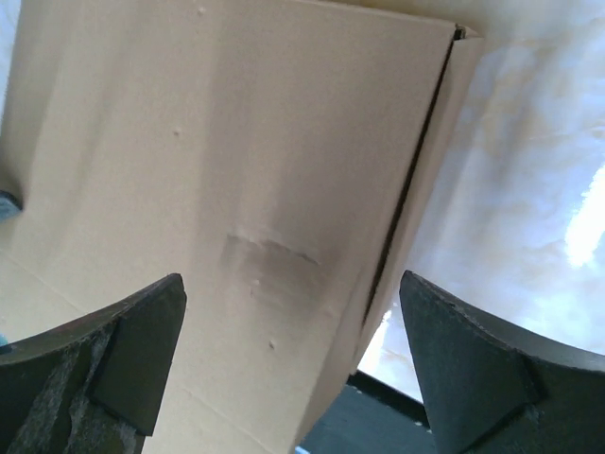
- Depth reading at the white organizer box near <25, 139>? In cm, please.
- I can't find the white organizer box in this picture.
